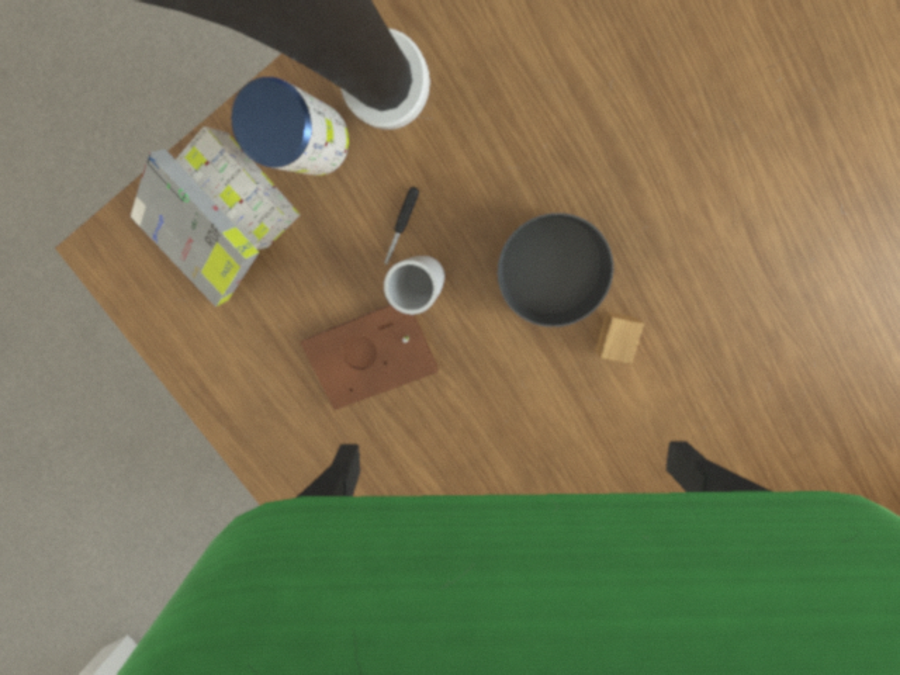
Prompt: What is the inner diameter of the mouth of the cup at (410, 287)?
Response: ~0.046 m

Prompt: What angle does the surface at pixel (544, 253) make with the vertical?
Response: ~90°

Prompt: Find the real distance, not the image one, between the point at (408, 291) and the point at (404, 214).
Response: ~0.085 m

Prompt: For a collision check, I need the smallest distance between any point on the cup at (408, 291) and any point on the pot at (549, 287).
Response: ~0.059 m

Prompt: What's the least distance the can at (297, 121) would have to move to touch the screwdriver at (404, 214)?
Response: ~0.077 m

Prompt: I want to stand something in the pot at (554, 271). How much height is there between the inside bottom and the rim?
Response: ~0.041 m

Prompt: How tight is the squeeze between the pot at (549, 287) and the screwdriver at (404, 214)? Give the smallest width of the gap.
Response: ~0.109 m

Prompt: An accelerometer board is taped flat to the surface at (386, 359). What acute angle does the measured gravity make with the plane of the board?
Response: ~89°

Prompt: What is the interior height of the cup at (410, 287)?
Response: ~0.076 m

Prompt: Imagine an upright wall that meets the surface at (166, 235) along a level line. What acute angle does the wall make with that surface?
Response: ~63°

